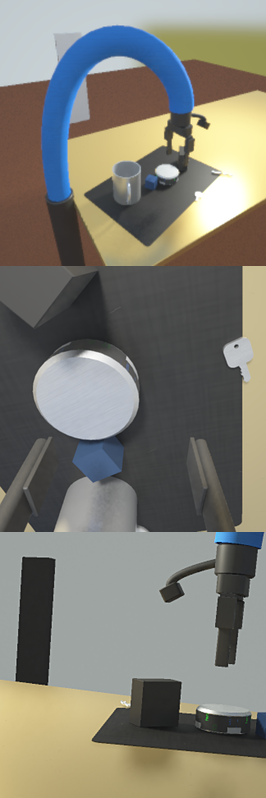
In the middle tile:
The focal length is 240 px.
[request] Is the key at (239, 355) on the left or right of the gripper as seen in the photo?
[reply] Right.
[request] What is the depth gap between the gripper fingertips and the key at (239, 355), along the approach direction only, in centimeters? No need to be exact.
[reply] 10 centimeters along the approach axis.
